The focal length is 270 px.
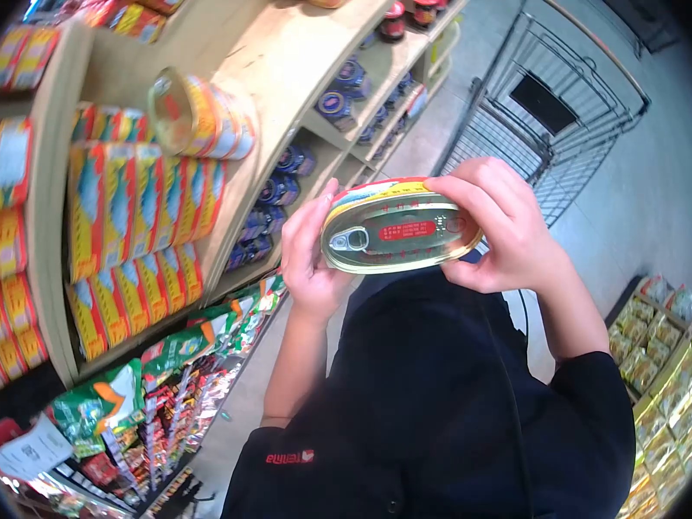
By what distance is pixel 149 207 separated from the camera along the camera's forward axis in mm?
235

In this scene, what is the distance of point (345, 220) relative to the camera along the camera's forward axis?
21.0 cm

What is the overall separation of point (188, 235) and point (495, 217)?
37.2 cm

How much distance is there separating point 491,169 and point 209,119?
28.4cm

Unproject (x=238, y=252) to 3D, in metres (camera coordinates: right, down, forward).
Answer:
(-0.241, -0.017, 0.563)

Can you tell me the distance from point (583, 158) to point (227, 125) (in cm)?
96.6

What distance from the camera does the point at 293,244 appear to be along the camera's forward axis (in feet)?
0.782

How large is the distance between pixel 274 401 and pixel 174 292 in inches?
9.08

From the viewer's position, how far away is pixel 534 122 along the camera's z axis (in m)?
0.675

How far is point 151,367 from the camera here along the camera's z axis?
0.348 metres

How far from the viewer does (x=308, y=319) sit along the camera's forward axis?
299 millimetres

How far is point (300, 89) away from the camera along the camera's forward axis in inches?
12.68

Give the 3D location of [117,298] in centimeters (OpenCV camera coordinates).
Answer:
(-29.6, 4.9, 24.7)

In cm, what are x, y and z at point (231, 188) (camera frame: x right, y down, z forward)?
(-17.1, -10.8, 36.3)

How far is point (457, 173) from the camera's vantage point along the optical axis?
18.5cm

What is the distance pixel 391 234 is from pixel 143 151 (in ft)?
0.896

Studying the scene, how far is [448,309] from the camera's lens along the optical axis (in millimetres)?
353

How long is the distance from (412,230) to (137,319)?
1.198 feet
